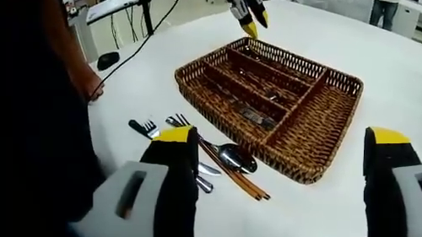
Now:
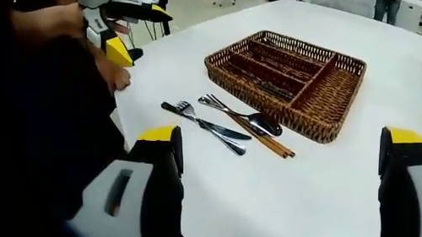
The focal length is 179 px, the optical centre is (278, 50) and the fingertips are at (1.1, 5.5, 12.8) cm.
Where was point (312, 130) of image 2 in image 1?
[292, 171]
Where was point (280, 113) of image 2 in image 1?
[254, 147]
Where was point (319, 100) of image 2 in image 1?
[304, 128]
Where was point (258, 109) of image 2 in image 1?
[231, 137]
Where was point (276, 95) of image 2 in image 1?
[251, 124]
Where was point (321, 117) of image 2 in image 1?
[306, 151]
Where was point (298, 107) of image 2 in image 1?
[277, 139]
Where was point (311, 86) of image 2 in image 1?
[296, 112]
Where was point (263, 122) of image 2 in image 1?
[235, 155]
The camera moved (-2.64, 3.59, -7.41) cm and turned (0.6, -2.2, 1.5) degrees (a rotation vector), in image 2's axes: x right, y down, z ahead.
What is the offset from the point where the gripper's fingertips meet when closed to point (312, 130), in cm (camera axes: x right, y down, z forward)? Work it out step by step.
Match in image 1: (292, 171)
Lens distortion: too large to triangulate
Estimated depth ≈ 28.3 cm
Right of the camera ≈ 6.0 cm
Down from the camera ≈ 13.8 cm
Offset = (right, down, depth) − fingertips = (6.0, 13.8, 28.3) − (1.1, 5.5, 12.8) = (4.9, 8.3, 15.5) cm
Would the fingertips close on that exact spot? no
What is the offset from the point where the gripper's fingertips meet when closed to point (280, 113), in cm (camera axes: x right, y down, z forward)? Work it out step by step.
Match in image 1: (254, 147)
Lens distortion: too large to triangulate
Estimated depth ≈ 31.3 cm
Right of the camera ≈ 0.4 cm
Down from the camera ≈ 11.5 cm
Offset = (right, down, depth) − fingertips = (0.4, 11.5, 31.3) − (1.1, 5.5, 12.8) = (-0.7, 6.0, 18.5) cm
Would the fingertips close on that exact spot? no
